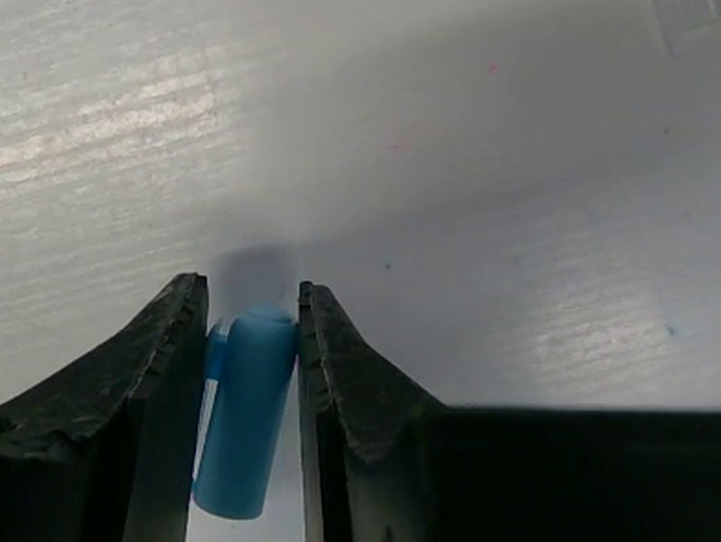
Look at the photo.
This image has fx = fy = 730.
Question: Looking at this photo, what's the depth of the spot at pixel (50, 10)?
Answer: about 14.8 cm

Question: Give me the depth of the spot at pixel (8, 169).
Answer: about 15.4 cm

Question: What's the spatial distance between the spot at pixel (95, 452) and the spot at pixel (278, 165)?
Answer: about 10.1 cm

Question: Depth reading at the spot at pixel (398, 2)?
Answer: about 15.4 cm

